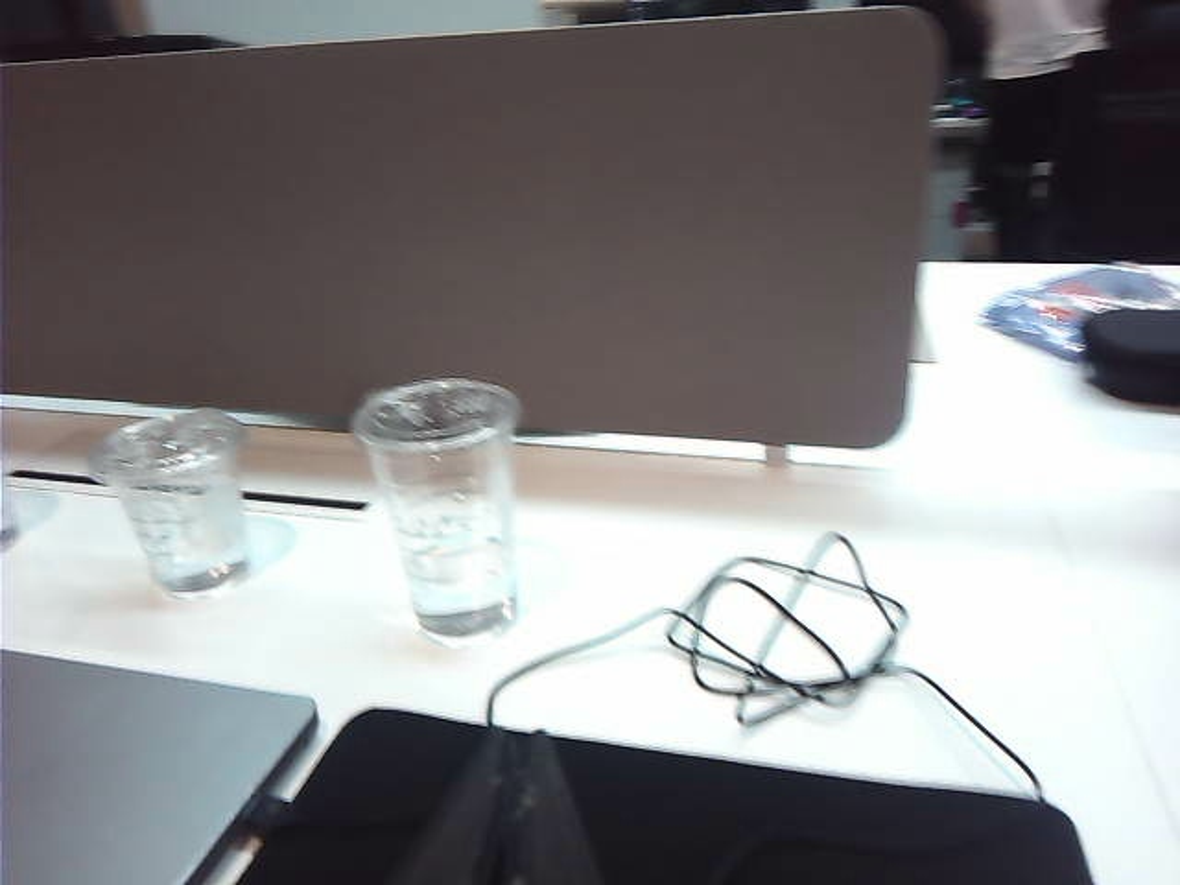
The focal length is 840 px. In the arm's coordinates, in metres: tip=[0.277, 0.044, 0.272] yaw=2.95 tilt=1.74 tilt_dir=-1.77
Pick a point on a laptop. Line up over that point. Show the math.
Laptop: at (133, 769)
Spot straight below the gripper: below the image
Offset right in the image ~ -0.236 m
Offset up in the image ~ 0.246 m
Image right, in the arm's axes = (cos(yaw), sin(yaw)) = (cos(2.95), sin(2.95)) = (-0.982, 0.190)
Image up, in the arm's axes = (-sin(yaw), cos(yaw)) = (-0.190, -0.982)
Move = offset right * image right + offset up * image up = -0.236 * (-0.982, 0.190) + 0.246 * (-0.190, -0.982) = (0.185, -0.286) m
Goal = tip + move = (0.277, 0.044) + (0.185, -0.286) = (0.462, -0.242) m
Distance to move = sqrt(0.185**2 + (-0.286)**2) = 0.341 m
Lined up already (within 0.02 m)? 0.341 >= 0.02, so no
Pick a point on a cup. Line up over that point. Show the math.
Cup: at (436, 437)
Spot straight below the gripper: below the image
Offset right in the image ~ -0.092 m
Offset up in the image ~ 0.351 m
Image right, in the arm's axes = (cos(yaw), sin(yaw)) = (cos(2.95), sin(2.95)) = (-0.982, 0.190)
Image up, in the arm's axes = (-sin(yaw), cos(yaw)) = (-0.190, -0.982)
Move = offset right * image right + offset up * image up = -0.092 * (-0.982, 0.190) + 0.351 * (-0.190, -0.982) = (0.024, -0.362) m
Goal = tip + move = (0.277, 0.044) + (0.024, -0.362) = (0.301, -0.318) m
Distance to move = sqrt(0.024**2 + (-0.362)**2) = 0.363 m
Lined up already (within 0.02 m)? 0.363 >= 0.02, so no
